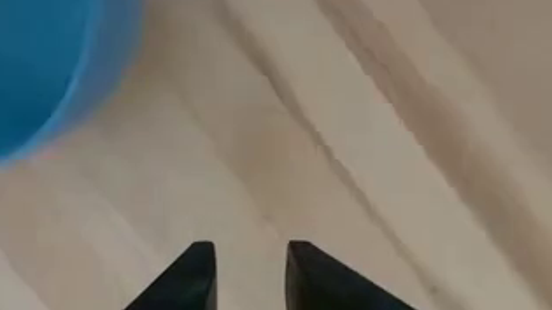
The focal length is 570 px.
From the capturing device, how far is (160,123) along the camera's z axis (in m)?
0.326

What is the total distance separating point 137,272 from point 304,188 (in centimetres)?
11.0

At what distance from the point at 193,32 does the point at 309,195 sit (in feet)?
0.378

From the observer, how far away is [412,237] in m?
0.339

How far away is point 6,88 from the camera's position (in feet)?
0.870

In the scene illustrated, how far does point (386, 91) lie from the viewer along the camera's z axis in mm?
334

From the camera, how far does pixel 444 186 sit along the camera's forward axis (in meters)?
0.339

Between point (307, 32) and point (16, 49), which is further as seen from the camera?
point (307, 32)

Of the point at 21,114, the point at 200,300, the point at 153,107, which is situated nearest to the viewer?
the point at 200,300

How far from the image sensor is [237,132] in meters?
0.329

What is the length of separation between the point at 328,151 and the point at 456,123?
0.074 meters

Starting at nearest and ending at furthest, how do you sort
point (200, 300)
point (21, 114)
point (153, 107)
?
point (200, 300), point (21, 114), point (153, 107)

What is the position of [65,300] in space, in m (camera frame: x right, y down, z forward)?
(-0.127, 0.088, 0.327)

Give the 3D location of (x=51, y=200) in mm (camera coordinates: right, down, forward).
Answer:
(-133, 27, 324)

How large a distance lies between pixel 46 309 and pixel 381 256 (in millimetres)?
202

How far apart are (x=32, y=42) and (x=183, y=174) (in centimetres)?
11.2

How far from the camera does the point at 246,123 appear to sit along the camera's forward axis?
32.9 centimetres

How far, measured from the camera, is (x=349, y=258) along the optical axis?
0.338m

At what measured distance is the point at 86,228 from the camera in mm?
326

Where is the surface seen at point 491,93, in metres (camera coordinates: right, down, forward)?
(0.121, -0.034, 0.338)

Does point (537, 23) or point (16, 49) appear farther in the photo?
point (537, 23)

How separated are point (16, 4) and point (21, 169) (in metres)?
0.103
